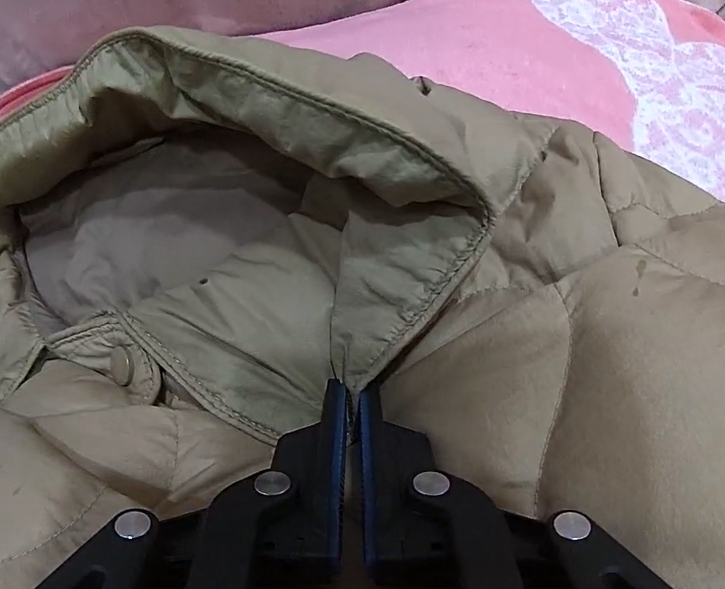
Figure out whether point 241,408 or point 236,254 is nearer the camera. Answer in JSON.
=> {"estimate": "point 241,408"}
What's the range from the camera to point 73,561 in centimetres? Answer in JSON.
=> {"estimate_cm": 5.0}
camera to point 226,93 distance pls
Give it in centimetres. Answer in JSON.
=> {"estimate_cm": 10.2}
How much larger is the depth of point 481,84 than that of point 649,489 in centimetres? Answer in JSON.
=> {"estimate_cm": 13.0}
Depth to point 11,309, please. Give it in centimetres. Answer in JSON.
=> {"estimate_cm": 13.7}
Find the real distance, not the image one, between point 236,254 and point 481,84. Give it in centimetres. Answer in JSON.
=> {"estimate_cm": 14.4}
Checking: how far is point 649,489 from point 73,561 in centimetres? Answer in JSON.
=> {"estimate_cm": 10.0}
